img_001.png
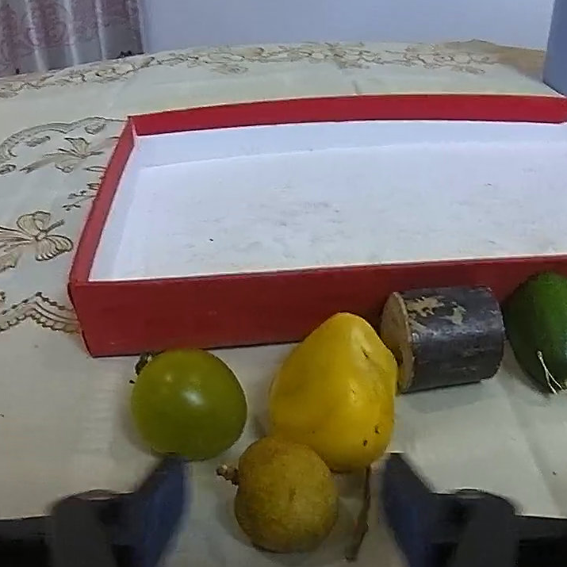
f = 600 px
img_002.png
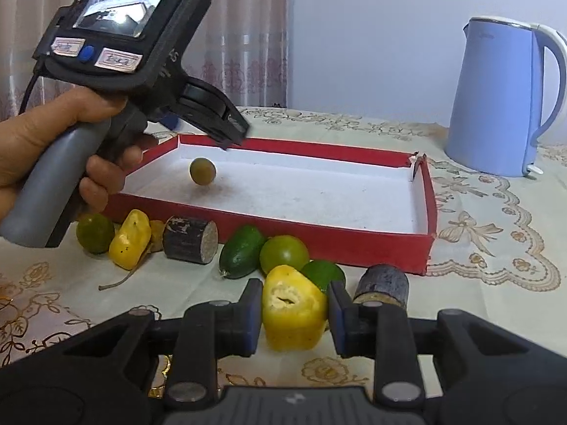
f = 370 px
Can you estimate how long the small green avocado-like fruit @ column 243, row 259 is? 43 mm
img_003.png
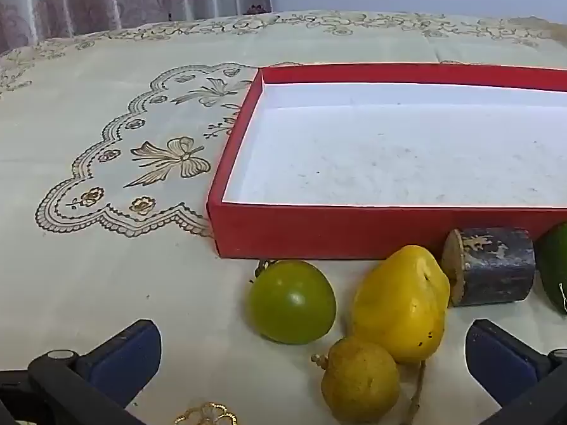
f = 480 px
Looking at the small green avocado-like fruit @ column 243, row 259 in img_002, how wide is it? 27 mm
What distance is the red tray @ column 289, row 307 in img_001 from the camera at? 209 mm
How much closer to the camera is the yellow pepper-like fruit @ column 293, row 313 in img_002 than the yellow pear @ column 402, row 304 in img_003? 45 mm
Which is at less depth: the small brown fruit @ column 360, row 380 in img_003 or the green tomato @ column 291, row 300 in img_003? the small brown fruit
